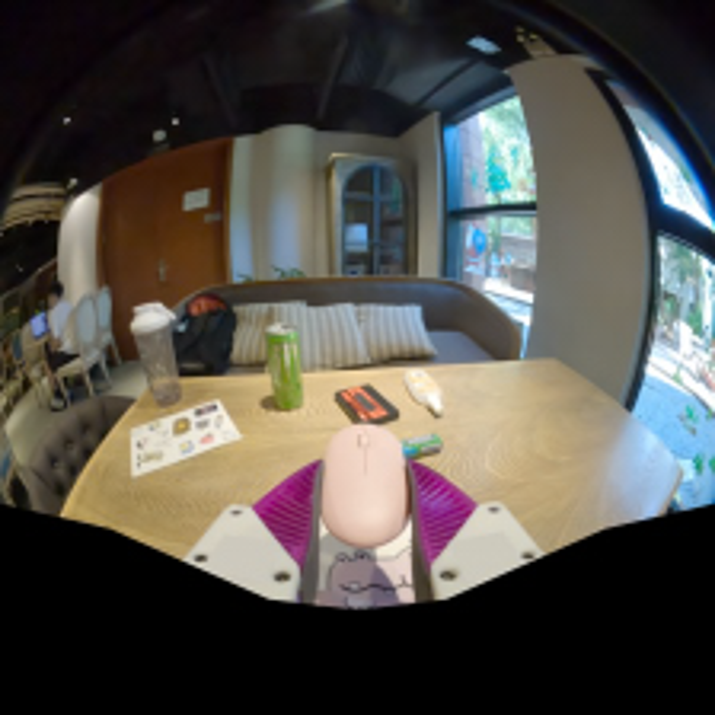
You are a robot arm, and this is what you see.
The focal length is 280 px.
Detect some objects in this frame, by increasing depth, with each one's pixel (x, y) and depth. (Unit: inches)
1. sticker sheet: [349, 576]; 8.4 in
2. green battery: [429, 445]; 15.3 in
3. clear shaker bottle: [151, 327]; 16.8 in
4. sticker sheet: [199, 429]; 17.1 in
5. green drink can: [282, 346]; 18.0 in
6. black and orange case: [362, 403]; 19.8 in
7. white plastic tube: [419, 384]; 22.0 in
8. black backpack: [202, 339]; 47.0 in
9. striped pillow: [250, 346]; 50.0 in
10. striped pillow: [330, 336]; 50.5 in
11. striped pillow: [387, 333]; 51.5 in
12. gray sofa: [464, 327]; 59.4 in

